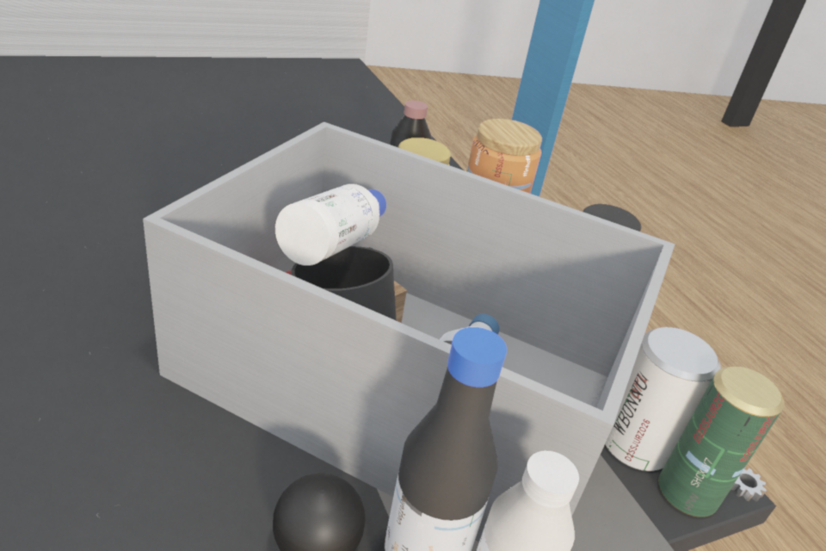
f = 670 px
Say the depth of the bottle at [328, 222]. Reply in plain English.
The bottle at [328, 222] is at a depth of 57.1 centimetres.
If I drew a straight line from the bottle at [328, 222] to the point at [188, 326], how long would it be? Reply in plain English.
The Euclidean distance from the bottle at [328, 222] to the point at [188, 326] measures 14.8 centimetres.
From where this photo was taken, how far away is the point at [613, 100]? Reply in plain English.
From the look of it, the point at [613, 100] is 355.3 centimetres from the camera.
